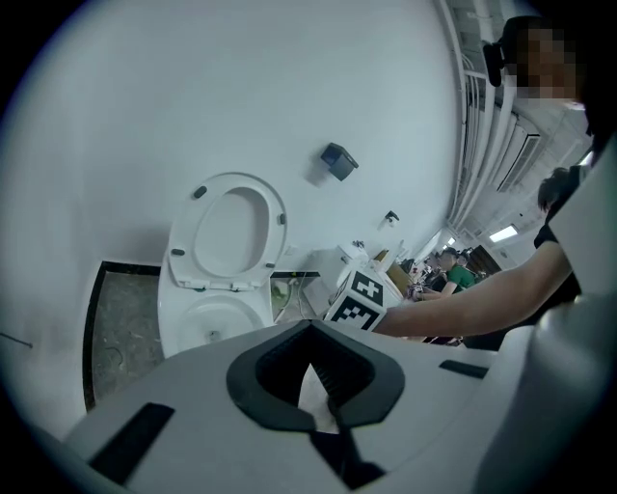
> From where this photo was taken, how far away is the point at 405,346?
2.5in
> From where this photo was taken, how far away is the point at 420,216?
87.6in
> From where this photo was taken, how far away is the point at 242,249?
20.1in
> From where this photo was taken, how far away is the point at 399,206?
61.9in
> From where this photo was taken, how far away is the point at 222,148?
19.1in
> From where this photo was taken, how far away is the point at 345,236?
56.8in
